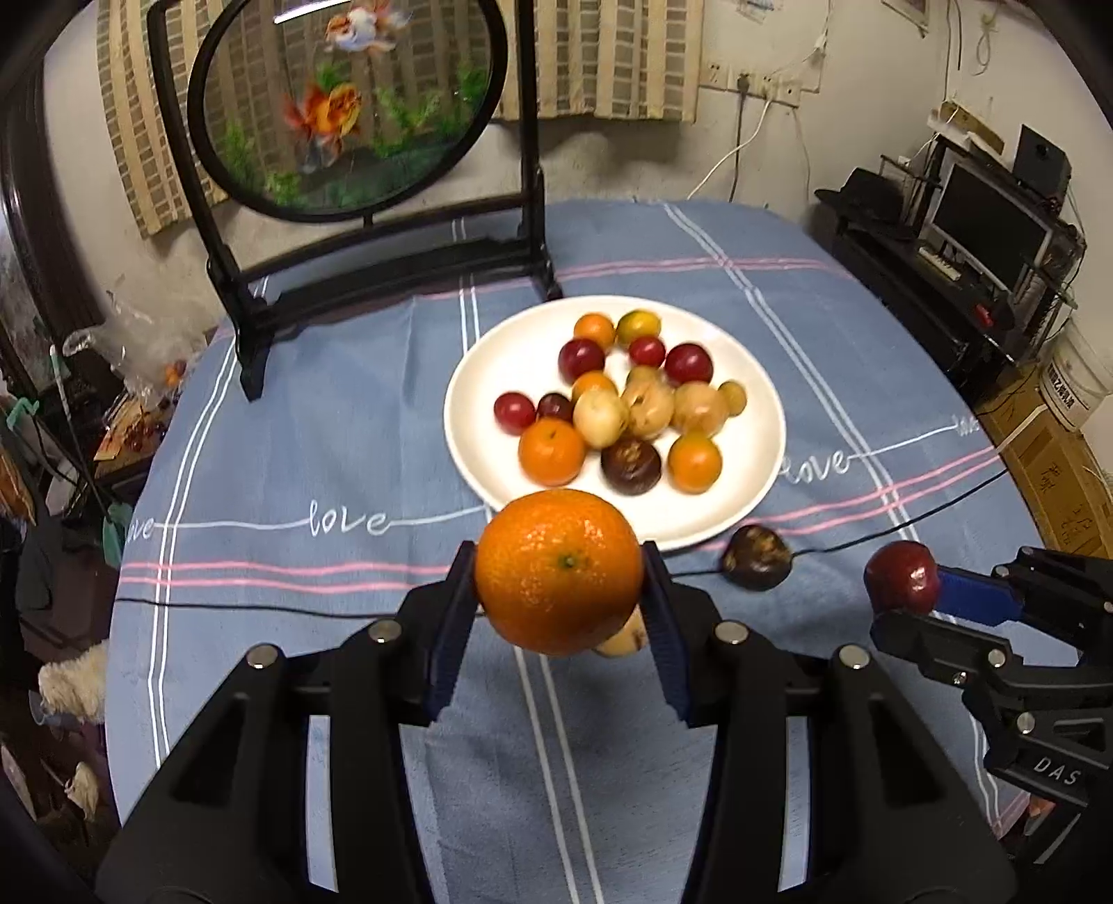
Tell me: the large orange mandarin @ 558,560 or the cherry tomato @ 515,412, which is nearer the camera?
The large orange mandarin is closer to the camera.
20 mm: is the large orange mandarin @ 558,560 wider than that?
yes
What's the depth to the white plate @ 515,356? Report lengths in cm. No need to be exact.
Maybe 36 cm.
